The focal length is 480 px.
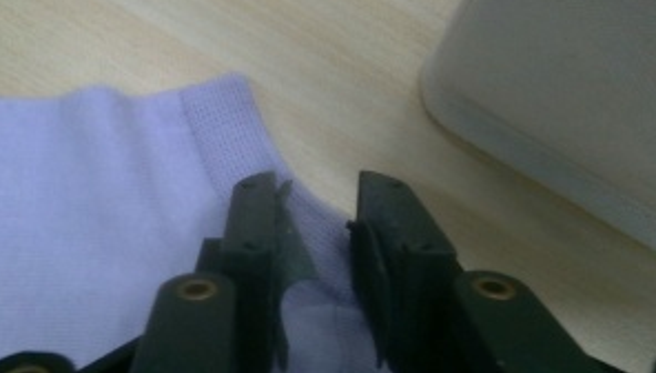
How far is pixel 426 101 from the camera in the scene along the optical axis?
0.406 feet

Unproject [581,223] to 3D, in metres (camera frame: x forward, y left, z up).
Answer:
(0.124, -0.061, -0.009)

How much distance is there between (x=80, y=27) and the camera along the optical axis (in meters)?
0.125

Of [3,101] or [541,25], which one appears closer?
[541,25]

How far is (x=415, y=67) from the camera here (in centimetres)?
13.2

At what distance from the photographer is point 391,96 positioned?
129mm

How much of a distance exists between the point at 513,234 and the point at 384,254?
5.4cm

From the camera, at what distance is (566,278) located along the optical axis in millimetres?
120

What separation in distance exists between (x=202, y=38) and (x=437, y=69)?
0.204 ft

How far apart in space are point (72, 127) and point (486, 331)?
105 mm

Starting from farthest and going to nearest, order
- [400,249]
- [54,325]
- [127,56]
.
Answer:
[127,56] > [54,325] > [400,249]

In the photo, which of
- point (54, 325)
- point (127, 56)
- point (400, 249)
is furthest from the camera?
point (127, 56)

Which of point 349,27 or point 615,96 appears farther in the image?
point 349,27

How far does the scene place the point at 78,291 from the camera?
10.5cm

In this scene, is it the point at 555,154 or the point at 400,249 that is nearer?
the point at 400,249

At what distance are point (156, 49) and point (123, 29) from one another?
0.012 meters

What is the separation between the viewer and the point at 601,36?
0.274ft

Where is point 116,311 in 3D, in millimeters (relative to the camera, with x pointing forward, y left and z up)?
(104, 48, -28)

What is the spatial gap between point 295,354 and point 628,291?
0.265ft

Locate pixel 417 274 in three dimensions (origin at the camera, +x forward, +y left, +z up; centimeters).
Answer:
(7.4, -1.3, -1.3)

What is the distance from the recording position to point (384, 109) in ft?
0.418

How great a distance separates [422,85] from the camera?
4.89 inches

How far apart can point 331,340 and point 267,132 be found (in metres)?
0.054
